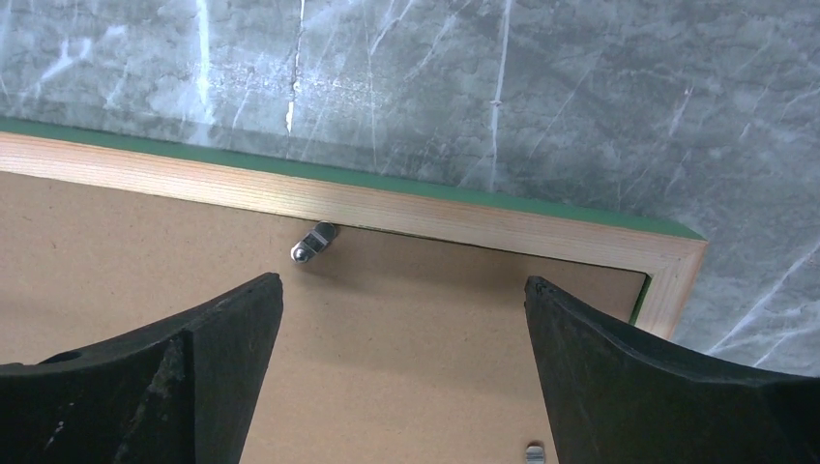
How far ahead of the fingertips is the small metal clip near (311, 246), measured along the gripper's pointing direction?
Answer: 1.5 centimeters
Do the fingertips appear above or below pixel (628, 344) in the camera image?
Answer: above
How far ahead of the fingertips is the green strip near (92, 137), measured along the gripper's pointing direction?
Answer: 4.7 centimeters
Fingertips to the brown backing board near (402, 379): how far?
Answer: 5.9 centimeters
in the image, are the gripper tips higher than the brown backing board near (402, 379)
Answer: yes
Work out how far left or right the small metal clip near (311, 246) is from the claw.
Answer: 3.4 centimeters to the left
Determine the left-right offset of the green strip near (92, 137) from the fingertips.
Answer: 11.9 centimeters to the left
